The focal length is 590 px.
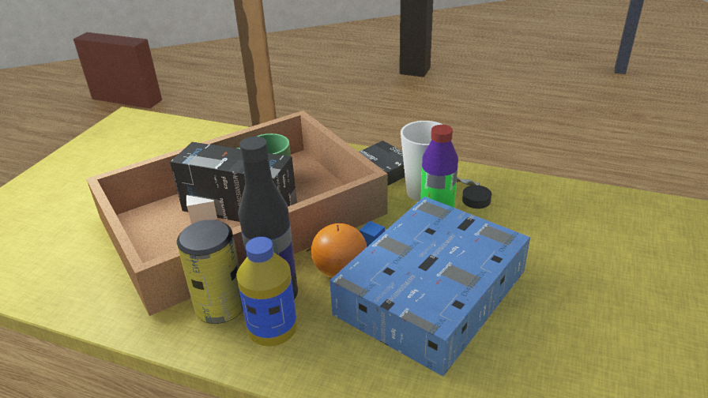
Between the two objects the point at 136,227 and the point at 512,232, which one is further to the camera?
the point at 136,227

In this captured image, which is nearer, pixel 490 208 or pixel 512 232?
pixel 512 232

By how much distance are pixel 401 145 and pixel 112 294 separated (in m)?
2.013

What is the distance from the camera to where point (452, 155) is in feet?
2.757

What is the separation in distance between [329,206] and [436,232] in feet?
0.532

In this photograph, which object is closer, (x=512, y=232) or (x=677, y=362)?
(x=677, y=362)

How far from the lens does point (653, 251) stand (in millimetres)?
836

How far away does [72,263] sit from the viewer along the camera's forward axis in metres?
0.857

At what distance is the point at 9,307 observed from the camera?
78.7 cm

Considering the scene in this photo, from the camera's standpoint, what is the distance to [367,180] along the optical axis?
2.863ft

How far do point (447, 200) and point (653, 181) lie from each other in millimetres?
1873

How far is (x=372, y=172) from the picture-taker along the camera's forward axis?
0.897 m

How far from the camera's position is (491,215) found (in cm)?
91.7

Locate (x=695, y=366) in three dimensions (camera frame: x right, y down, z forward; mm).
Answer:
(390, 191, 674)

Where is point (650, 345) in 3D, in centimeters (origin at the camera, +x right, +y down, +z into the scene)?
(35.1, 17.4, 70.0)

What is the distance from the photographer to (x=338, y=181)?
100.4cm

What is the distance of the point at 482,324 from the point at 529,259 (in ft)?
0.496

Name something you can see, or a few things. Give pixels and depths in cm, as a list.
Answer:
- bottle (440, 167): 83.8 cm
- cap (476, 197): 93.2 cm
- box (430, 282): 71.1 cm
